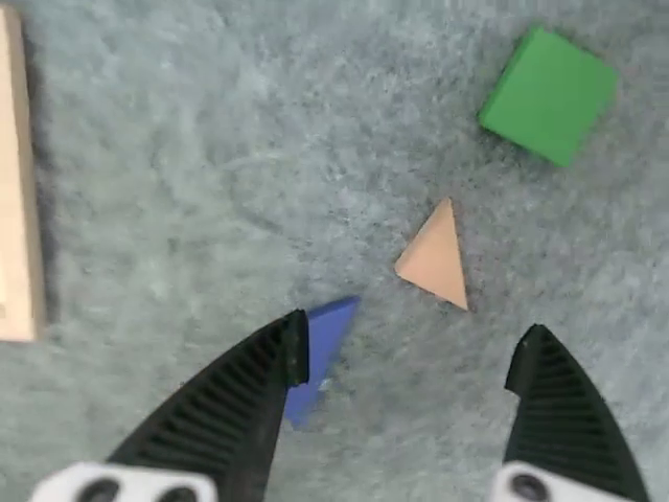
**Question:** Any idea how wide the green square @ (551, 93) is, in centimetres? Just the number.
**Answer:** 3.8

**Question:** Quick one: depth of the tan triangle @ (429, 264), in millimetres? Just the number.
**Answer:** 186

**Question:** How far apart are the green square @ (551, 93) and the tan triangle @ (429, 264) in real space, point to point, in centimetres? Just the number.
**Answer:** 7.5

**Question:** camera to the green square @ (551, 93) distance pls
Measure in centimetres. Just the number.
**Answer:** 16.7

